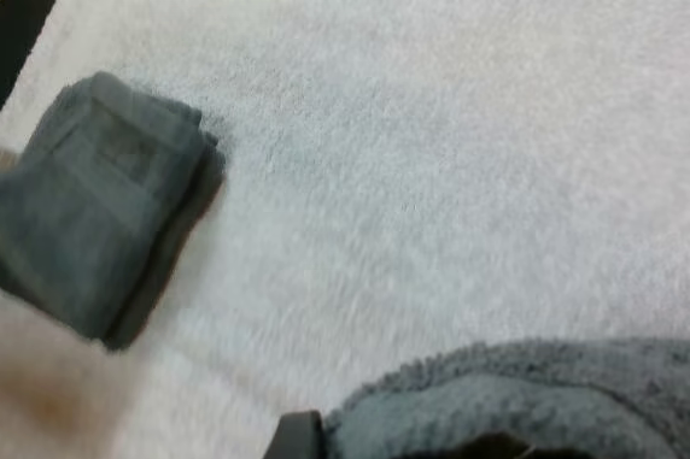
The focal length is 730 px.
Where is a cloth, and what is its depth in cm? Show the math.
Location: (69, 231)
Edge pixels: (29, 301), (139, 94)
Size in the image = √((139 - 29)² + (301 - 94)²) = 234 px
Actual size ≈ 14.3 cm
Distance from the camera = focal length · actual size / size in the image = 730 · 14.3 / 234 = 44.6 cm
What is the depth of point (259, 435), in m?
0.409
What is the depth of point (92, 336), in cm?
43.3
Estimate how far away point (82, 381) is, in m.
0.476
